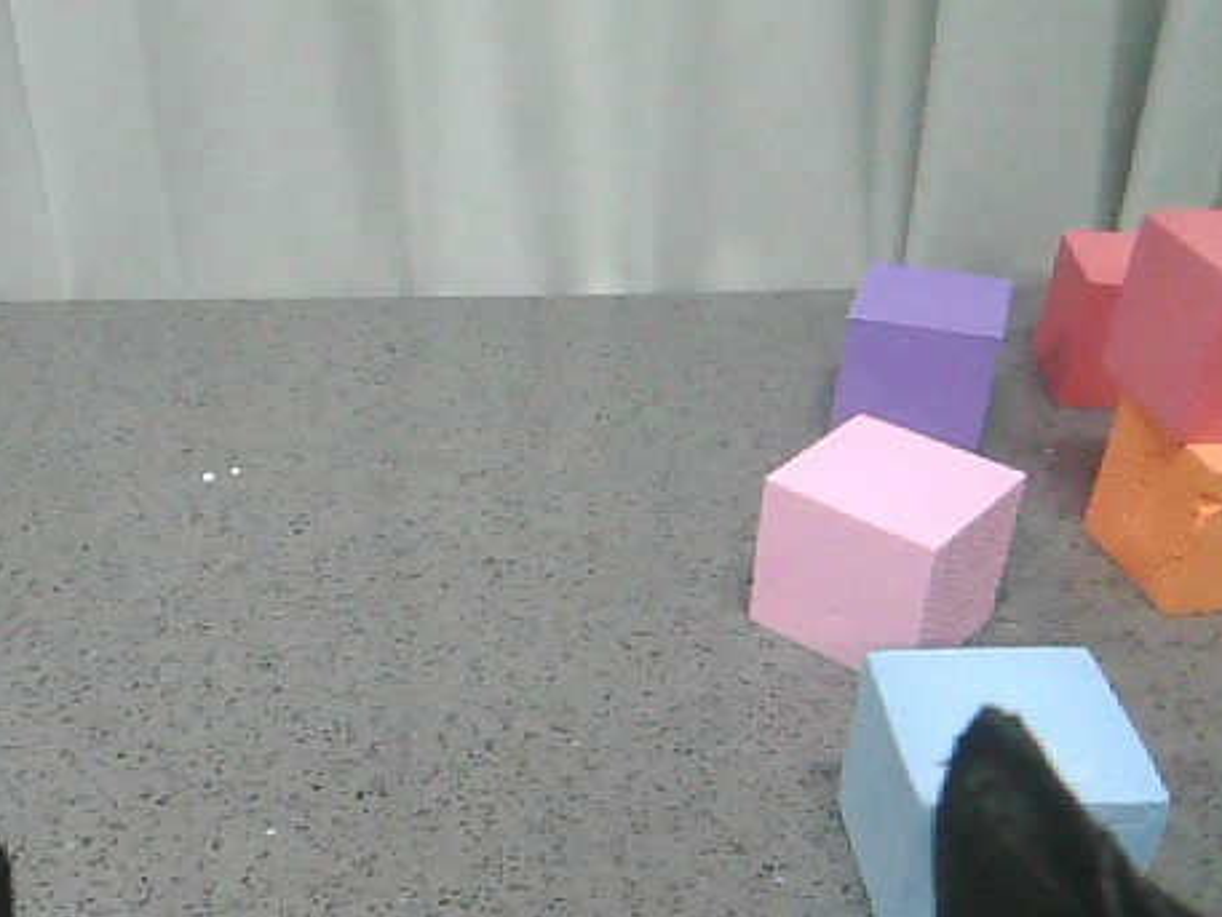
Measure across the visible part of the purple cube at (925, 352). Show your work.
Real span ≈ 5.9 cm
Opposite edges: (845, 337), (995, 365)
Span in the image = √((995 - 845)² + (365 - 337)²) = 153 px
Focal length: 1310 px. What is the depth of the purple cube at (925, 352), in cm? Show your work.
Distance = focal length · real span / span in the image = 1310 · 5.9 / 153 = 50.5 cm
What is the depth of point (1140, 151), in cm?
66.3
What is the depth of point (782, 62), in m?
0.643
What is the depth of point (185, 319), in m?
0.682
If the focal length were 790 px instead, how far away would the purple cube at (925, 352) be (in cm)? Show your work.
Distance = focal length · real span / span in the image = 790 · 5.9 / 153 = 30.5 cm
